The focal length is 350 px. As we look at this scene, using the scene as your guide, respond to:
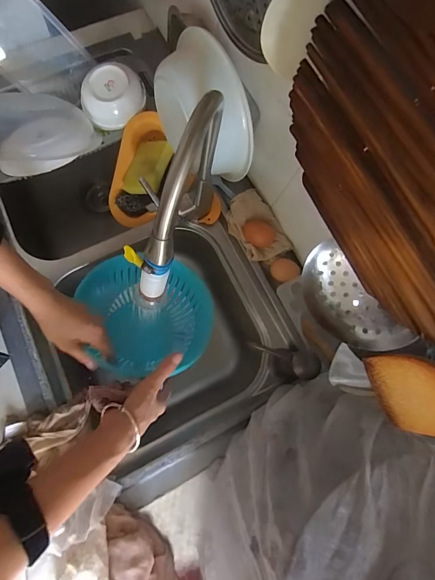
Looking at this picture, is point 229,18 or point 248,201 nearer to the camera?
point 229,18

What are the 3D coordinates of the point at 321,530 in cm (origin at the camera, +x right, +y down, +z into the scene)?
(8.0, 19.1, 33.7)

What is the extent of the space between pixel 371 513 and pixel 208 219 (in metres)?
0.473

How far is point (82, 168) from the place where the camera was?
91.8cm

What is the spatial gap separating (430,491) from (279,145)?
0.472 m

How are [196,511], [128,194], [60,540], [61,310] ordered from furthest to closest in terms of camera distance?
[128,194]
[196,511]
[60,540]
[61,310]

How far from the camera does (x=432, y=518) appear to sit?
1.128 feet

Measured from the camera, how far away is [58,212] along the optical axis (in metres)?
0.851

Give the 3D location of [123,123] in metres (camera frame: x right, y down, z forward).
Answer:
(-0.196, -0.350, 0.659)

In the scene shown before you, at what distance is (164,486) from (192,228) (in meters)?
0.427

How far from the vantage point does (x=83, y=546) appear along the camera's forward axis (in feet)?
1.689

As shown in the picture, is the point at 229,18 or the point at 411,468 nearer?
the point at 411,468

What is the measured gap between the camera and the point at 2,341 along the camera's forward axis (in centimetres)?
58.9

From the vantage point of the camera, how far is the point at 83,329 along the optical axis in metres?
0.462

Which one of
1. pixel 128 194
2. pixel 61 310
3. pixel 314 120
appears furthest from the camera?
pixel 128 194

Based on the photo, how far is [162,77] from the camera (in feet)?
1.620

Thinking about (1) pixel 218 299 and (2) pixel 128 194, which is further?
(1) pixel 218 299

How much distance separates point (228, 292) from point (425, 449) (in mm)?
512

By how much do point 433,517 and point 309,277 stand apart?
0.708 feet

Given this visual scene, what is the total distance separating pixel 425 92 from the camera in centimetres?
19.0

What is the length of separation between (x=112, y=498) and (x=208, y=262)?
488 millimetres

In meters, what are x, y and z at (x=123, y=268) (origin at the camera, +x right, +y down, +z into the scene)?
(-0.173, -0.044, 0.617)

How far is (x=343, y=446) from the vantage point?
14.95 inches
